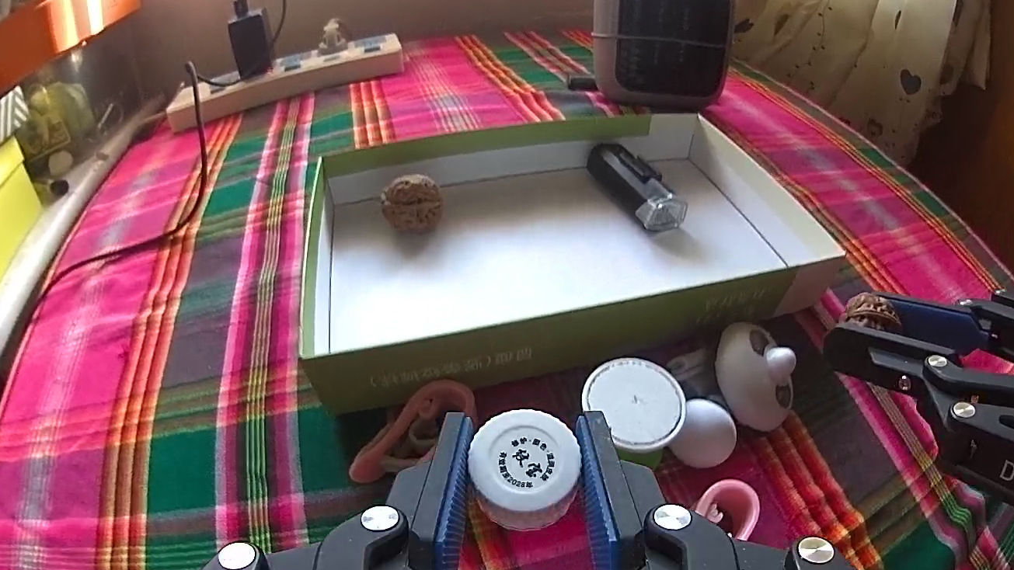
width (the black flashlight) ... 2.9 centimetres.
depth reading for the small white round-capped bottle ... 10.6 centimetres.
farther one between the green open box and the black flashlight ... The black flashlight.
